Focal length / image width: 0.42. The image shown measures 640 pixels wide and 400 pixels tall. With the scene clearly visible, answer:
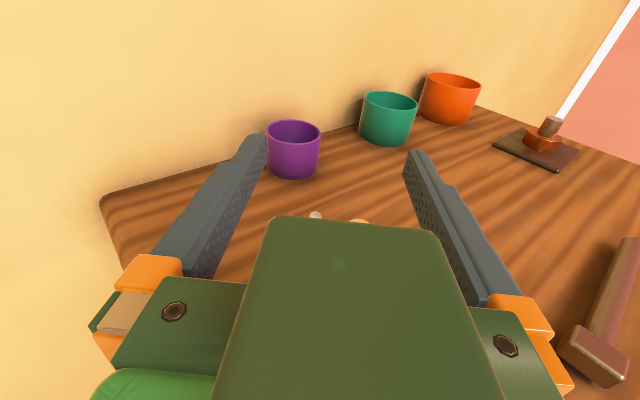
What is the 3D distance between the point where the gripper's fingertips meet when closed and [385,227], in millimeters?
120

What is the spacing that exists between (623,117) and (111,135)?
1822 mm

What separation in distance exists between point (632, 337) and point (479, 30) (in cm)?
52.9

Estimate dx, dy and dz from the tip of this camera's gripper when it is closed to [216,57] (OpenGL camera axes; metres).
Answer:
(-0.103, 0.102, -0.089)

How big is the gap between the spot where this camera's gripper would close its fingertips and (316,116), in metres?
0.23

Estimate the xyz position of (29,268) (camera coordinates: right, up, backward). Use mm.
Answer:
(-256, -60, -250)

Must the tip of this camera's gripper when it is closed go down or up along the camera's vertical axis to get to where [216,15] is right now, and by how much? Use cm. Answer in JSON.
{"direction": "up", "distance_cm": 12.8}

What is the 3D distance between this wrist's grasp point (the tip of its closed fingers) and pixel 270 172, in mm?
158

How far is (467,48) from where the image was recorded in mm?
532

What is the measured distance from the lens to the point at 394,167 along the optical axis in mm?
346

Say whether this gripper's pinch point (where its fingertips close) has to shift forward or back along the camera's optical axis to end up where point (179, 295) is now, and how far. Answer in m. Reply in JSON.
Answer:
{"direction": "back", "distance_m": 0.106}

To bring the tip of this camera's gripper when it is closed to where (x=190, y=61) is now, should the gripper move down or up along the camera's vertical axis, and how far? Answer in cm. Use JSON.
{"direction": "up", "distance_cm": 9.3}

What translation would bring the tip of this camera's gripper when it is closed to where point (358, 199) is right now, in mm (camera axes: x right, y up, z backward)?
(30, -26, -123)

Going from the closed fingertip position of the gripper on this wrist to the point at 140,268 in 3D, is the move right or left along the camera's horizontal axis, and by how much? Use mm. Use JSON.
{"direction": "left", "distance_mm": 56}

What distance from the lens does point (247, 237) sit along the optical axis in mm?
234

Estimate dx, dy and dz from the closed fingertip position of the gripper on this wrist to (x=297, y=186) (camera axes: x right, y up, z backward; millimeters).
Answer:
(-33, -12, -129)

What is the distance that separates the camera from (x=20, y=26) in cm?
17.3

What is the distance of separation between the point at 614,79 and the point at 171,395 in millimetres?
1823

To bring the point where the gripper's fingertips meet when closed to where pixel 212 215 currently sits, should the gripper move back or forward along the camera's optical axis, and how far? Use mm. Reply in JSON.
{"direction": "back", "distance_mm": 67}

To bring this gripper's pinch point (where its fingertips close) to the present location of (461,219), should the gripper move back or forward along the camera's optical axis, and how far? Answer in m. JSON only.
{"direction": "back", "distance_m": 0.058}
